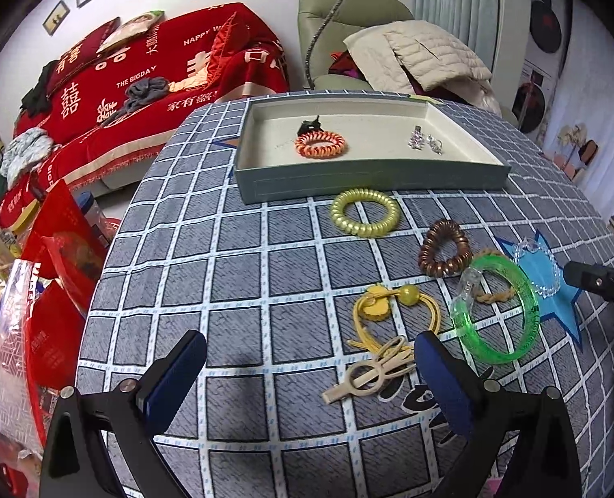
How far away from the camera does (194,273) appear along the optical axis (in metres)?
0.17

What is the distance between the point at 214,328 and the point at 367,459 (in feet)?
0.38

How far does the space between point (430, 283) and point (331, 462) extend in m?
0.13

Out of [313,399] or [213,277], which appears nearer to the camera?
[313,399]

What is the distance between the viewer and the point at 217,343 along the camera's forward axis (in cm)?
13.5

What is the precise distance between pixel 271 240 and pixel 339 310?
0.07m

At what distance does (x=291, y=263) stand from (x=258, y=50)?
0.96 meters

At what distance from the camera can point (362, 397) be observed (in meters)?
0.11

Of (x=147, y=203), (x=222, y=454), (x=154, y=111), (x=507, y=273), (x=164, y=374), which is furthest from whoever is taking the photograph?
(x=154, y=111)

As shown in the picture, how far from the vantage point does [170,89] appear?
40.41 inches

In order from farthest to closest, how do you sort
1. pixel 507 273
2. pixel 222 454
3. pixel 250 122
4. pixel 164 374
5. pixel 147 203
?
pixel 250 122 → pixel 147 203 → pixel 507 273 → pixel 222 454 → pixel 164 374

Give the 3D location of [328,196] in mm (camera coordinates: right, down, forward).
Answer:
(18, -46, 217)

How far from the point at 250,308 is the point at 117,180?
1.34 meters

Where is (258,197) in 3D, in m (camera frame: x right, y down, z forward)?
(-0.041, -0.045, 0.209)

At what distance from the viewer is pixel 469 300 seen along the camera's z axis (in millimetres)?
124

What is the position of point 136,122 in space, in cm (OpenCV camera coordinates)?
(-77.3, -58.3, 83.4)

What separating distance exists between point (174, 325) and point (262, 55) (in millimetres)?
976

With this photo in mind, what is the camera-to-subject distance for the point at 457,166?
0.654ft

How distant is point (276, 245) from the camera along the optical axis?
0.18 metres

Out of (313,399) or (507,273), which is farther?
(507,273)

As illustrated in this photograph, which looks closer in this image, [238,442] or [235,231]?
[238,442]

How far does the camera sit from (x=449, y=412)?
63 mm

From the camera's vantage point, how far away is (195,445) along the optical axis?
3.68 inches
